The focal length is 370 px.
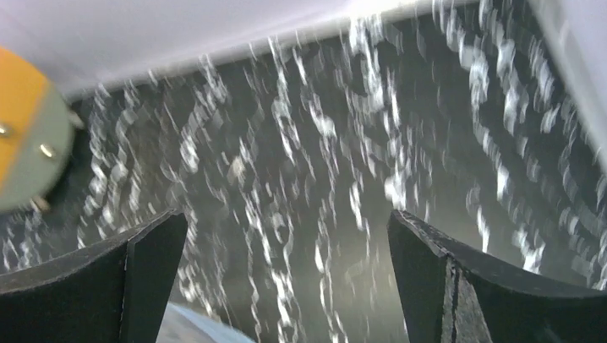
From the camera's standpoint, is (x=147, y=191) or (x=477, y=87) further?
(x=147, y=191)

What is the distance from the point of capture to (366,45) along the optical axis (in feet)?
1.832

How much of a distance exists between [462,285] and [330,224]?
39.4 cm

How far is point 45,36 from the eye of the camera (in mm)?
593

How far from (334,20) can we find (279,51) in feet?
0.333

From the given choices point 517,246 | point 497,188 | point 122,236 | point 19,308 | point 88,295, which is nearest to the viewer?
point 19,308

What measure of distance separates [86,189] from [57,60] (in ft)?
0.790

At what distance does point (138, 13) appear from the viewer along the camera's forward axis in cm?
56.8

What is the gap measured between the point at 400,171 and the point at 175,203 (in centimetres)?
32.9

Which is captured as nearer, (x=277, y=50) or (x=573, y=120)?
(x=573, y=120)

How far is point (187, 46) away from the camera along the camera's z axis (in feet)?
2.095

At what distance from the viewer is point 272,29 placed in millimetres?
612

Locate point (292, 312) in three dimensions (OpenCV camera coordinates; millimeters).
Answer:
(-14, 173, 449)

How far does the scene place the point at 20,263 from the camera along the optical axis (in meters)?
0.583

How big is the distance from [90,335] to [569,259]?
45.9 cm

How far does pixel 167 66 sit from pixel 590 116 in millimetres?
639

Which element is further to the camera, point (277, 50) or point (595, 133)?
point (277, 50)

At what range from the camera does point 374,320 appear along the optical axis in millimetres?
421

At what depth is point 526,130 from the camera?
0.451 metres

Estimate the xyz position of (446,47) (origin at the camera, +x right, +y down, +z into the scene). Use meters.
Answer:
(0.204, -0.176, 0.520)

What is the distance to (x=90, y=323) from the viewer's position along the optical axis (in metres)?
0.083

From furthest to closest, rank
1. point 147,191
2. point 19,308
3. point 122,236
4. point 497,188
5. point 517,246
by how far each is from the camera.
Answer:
point 147,191 > point 497,188 > point 517,246 > point 122,236 > point 19,308

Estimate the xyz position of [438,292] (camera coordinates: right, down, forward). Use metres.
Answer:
(0.036, 0.032, 0.097)
